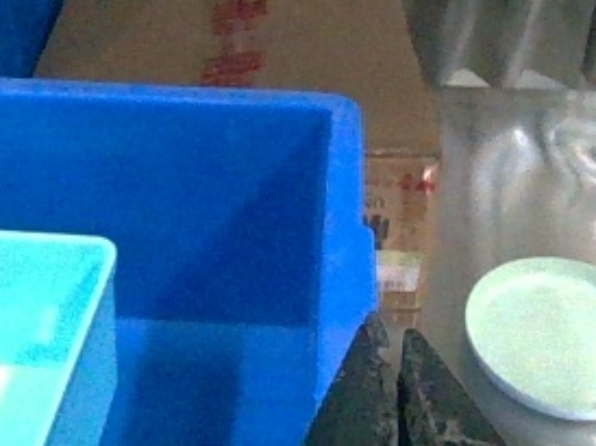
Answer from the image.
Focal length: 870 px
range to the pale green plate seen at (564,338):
815 millimeters
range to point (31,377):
526 millimeters
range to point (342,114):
471 millimeters
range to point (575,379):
781 millimeters
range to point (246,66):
847 millimeters
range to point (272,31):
902 millimeters
